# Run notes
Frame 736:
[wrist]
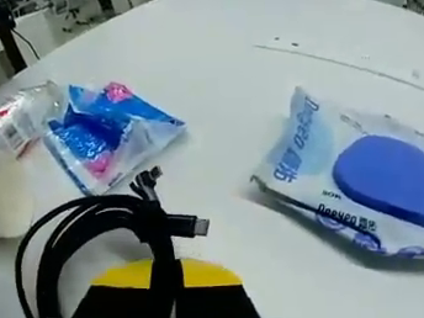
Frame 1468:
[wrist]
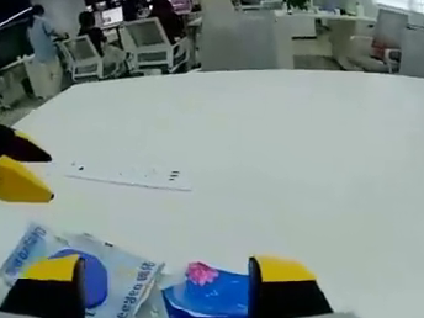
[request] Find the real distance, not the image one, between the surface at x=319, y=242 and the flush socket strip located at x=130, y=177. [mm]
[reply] 322
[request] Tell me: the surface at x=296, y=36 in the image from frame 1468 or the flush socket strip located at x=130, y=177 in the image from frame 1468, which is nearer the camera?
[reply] flush socket strip located at x=130, y=177 in the image from frame 1468
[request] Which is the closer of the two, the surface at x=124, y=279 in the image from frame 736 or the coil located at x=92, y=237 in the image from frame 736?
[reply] surface at x=124, y=279 in the image from frame 736
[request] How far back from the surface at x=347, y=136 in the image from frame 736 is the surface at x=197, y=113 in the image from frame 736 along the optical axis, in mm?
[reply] 58
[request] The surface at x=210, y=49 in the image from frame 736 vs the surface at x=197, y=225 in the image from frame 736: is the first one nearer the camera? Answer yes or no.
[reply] No
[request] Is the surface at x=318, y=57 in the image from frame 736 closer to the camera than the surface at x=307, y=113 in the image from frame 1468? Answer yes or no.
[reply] Yes
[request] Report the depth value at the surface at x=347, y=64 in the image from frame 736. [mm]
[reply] 306
